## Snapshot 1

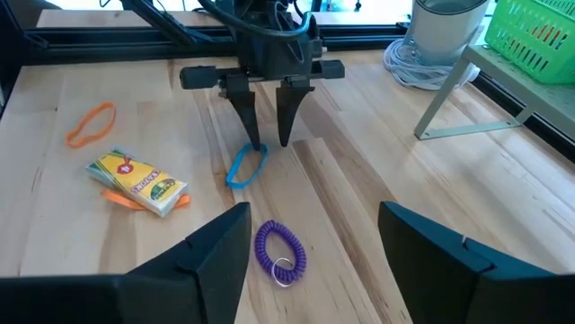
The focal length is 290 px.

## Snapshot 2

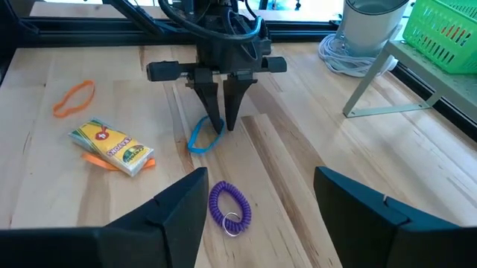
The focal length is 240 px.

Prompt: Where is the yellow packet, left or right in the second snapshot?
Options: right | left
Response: left

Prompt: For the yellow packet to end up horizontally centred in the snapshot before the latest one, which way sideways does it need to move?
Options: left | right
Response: right

